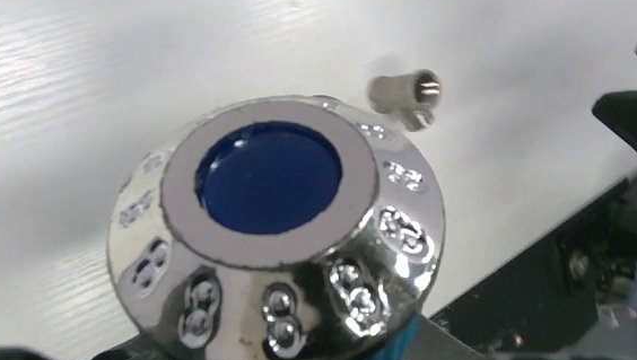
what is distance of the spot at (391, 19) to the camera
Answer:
About 33.4 centimeters
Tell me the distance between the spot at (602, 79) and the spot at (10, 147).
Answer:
About 49.5 centimeters
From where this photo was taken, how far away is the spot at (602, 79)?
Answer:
About 47.7 centimeters
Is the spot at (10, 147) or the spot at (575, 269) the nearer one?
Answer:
The spot at (10, 147)
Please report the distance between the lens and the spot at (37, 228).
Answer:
About 23.3 centimeters
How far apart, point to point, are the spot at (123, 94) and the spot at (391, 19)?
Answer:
About 18.1 centimeters
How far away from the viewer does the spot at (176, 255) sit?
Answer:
About 6.0 centimeters
